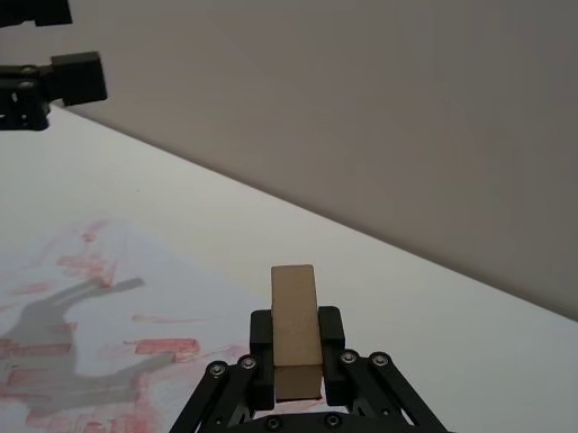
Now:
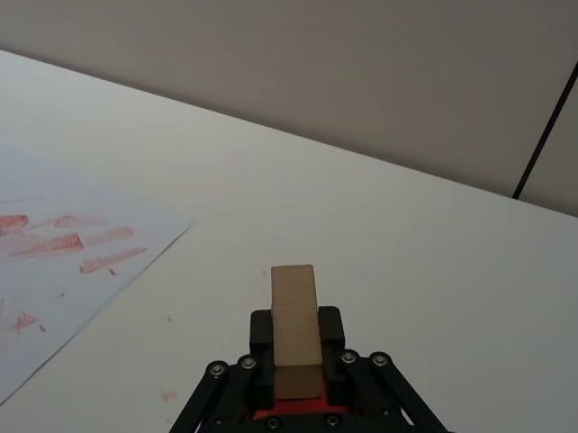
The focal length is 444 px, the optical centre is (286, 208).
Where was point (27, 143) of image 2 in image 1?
[190, 253]
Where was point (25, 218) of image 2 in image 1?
[196, 344]
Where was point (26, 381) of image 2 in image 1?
out of view
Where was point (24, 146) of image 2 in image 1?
[187, 257]
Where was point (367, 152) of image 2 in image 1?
[528, 300]
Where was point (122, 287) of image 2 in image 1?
out of view
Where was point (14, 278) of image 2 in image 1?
hidden
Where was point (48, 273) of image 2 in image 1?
hidden
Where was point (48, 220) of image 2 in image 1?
[218, 350]
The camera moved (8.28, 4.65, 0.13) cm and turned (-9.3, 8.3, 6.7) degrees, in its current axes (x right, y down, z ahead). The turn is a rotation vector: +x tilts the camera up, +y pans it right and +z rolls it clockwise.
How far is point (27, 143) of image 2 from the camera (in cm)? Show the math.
Match in image 1: (190, 253)
Lens distortion: small
Without the rotation = (190, 253) rotated by (9.3, -8.3, -6.7) degrees = (123, 196)
Shift in x = 123 − 27 = 96 px
Pixels from centre = 123 − 286 = -163 px
Depth = (focal length × move right − pixels from centre × move ahead) / shift = (444 × 8.28 − (-163) × 0.13) / 96 = (3676.32 − (-21.19)) / 96 = 3697.51 / 96 = 38.5 cm
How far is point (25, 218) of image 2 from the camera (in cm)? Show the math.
Match in image 1: (196, 344)
Lens distortion: small
Without the rotation = (196, 344) rotated by (9.3, -8.3, -6.7) degrees = (144, 285)
Shift in x = 144 − 25 = 119 px
Pixels from centre = 144 − 286 = -142 px
Depth = (focal length × move right − pixels from centre × move ahead) / shift = (444 × 8.28 − (-142) × 0.13) / 119 = (3676.32 − (-18.46)) / 119 = 3694.78 / 119 = 31.0 cm
